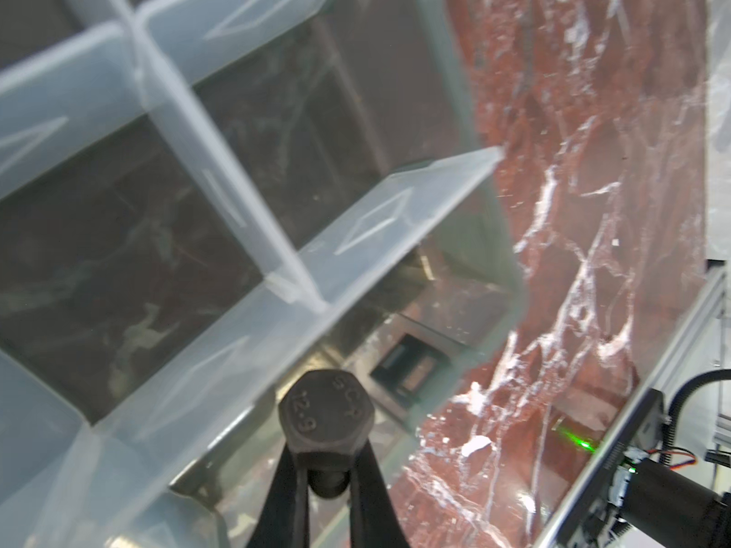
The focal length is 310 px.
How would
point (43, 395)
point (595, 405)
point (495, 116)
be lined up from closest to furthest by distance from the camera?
point (43, 395) < point (495, 116) < point (595, 405)

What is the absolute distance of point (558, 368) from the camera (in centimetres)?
26.2

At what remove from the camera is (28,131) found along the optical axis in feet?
0.181

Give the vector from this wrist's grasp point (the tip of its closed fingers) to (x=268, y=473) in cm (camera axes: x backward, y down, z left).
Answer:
(-3.9, 3.2, 3.4)

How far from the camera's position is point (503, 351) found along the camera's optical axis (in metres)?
0.219

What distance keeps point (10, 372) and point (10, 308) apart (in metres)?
0.017

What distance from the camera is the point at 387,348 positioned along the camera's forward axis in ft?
0.473

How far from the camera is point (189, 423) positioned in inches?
2.65

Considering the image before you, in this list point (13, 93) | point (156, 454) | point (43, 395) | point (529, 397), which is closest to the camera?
point (13, 93)

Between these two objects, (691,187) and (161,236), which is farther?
(691,187)

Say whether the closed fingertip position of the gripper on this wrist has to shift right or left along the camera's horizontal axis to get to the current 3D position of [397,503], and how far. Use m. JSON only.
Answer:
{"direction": "right", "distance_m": 0.028}

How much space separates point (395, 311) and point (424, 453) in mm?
91

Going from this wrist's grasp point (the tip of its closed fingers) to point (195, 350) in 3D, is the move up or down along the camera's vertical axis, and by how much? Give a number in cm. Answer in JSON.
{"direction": "up", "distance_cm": 2.6}

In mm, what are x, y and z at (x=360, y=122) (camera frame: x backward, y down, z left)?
(-130, -60, 3)

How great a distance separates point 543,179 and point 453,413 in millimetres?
154

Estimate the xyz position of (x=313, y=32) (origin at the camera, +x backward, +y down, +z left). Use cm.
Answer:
(-11.5, -8.6, 2.0)

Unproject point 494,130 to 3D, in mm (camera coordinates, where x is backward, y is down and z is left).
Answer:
(-181, -76, -72)

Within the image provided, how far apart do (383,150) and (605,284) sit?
0.252 metres

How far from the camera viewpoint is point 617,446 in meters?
0.332

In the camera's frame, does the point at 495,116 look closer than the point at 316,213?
No

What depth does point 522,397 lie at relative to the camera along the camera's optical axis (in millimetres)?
239

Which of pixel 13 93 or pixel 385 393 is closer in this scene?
pixel 13 93

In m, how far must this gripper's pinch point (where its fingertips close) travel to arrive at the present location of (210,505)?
0.069

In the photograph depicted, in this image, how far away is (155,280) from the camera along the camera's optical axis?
99 mm

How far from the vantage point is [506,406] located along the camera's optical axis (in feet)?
0.754

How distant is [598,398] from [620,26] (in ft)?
0.946

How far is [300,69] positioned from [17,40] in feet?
0.265
